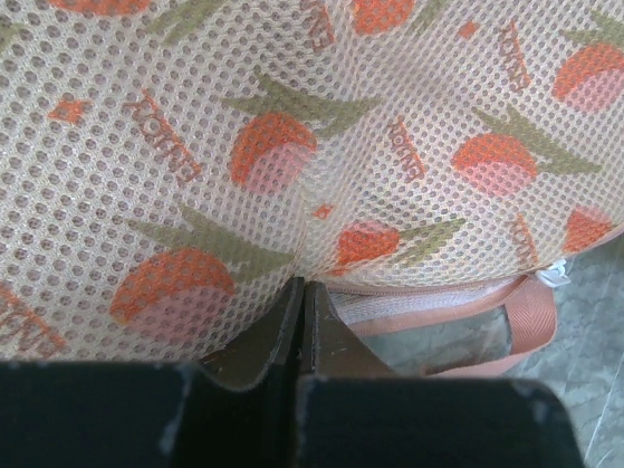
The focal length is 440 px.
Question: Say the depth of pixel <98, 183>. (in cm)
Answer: That's 9.7 cm.

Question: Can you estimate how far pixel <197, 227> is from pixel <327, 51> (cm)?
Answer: Around 5.9 cm, point to point.

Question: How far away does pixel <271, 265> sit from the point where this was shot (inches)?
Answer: Close to 5.0 in.

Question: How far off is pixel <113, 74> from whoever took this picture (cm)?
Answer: The depth is 9.5 cm.

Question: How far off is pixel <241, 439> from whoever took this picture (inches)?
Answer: It's 2.0 in away.

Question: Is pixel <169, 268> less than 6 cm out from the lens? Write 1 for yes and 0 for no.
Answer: 0

